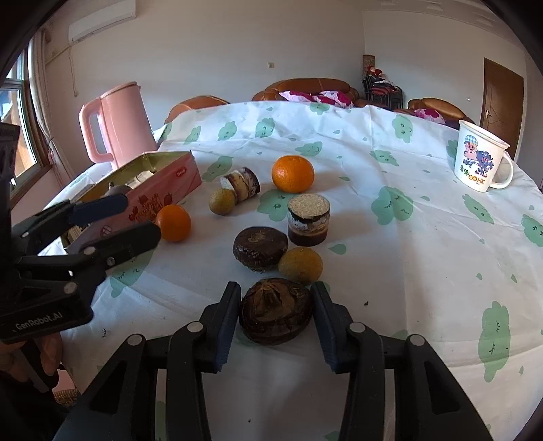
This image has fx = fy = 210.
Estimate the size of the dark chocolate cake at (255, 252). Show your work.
Physical size: about 3.4 cm
Edge pixels: (246, 266), (272, 227)
Size in the image = sqrt((272 - 246)^2 + (266 - 227)^2) = 47 px
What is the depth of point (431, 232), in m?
0.155
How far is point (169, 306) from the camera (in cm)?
13.1
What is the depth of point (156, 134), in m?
0.498
